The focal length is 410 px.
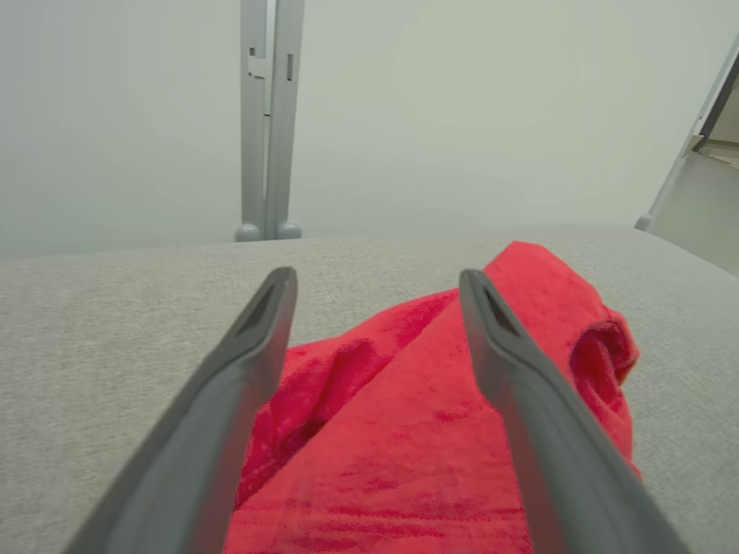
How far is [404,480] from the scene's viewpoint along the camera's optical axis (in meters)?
0.137

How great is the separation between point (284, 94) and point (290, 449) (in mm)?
533

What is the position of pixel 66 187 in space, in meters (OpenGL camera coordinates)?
(-0.403, 0.119, -0.526)

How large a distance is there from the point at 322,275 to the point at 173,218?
38.3cm

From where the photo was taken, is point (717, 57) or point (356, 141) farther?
point (717, 57)

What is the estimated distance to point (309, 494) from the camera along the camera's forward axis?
0.136 meters

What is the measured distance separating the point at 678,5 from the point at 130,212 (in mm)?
1034

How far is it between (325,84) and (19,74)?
14.59 inches

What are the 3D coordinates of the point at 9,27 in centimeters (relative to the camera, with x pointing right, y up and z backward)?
(-39.6, 27.5, -41.5)

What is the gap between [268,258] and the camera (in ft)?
1.147

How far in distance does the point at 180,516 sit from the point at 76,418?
0.587ft

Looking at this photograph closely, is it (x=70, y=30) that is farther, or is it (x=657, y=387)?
(x=70, y=30)

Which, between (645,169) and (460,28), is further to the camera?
(645,169)

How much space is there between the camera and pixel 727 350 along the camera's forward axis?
33.9 cm

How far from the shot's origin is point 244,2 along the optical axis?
0.489m

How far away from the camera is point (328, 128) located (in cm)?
62.0

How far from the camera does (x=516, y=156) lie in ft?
2.594

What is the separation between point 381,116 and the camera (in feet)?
2.101

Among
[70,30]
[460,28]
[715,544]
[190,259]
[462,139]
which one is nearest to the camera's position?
[715,544]

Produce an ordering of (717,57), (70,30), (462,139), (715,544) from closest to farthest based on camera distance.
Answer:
1. (715,544)
2. (70,30)
3. (462,139)
4. (717,57)

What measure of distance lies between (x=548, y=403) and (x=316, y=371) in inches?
4.06

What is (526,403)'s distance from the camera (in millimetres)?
73

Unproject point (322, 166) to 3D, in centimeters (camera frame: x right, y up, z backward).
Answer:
(-7.6, 17.8, -65.1)
